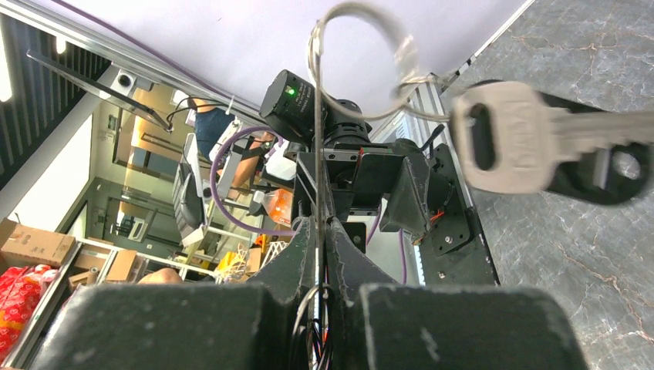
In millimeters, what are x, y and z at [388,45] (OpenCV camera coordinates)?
(129, -287, 679)

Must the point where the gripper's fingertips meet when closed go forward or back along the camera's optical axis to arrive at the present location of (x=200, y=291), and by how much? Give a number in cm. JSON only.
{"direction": "back", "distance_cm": 11.7}

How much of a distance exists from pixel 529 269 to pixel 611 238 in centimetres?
8.7

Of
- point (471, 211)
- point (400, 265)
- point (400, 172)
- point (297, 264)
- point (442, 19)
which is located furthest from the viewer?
point (442, 19)

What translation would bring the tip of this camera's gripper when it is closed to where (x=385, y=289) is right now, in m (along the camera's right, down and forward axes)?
(0.007, -0.007, -0.117)

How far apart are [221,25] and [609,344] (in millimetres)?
739

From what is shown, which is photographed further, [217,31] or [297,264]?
[217,31]

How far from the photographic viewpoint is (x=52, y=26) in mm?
642

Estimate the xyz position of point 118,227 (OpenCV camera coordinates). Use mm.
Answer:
(-2815, 556, 4503)

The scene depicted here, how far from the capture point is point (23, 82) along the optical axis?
122.66 inches

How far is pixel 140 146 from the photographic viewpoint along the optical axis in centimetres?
460.5

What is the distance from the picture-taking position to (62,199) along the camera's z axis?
392.8 centimetres

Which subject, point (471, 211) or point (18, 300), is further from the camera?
point (18, 300)

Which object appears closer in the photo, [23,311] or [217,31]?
[217,31]

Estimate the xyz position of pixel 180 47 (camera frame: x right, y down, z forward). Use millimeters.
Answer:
(-301, -289, 690)

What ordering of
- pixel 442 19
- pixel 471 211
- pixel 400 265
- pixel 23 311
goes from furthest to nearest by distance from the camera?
1. pixel 23 311
2. pixel 442 19
3. pixel 400 265
4. pixel 471 211

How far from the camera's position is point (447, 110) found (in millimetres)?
628

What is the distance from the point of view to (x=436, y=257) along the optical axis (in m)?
0.51

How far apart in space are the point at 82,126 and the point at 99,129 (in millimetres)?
469

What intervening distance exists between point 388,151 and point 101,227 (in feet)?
16.95

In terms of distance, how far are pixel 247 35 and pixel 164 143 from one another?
4.58 meters

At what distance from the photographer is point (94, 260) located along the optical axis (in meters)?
3.07

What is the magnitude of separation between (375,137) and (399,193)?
1.848ft

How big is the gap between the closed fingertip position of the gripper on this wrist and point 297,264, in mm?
61

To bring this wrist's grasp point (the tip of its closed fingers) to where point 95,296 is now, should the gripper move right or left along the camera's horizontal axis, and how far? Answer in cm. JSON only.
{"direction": "left", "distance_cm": 2.1}

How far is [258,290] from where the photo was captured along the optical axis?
34 mm

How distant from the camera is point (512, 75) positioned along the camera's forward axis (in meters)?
0.51
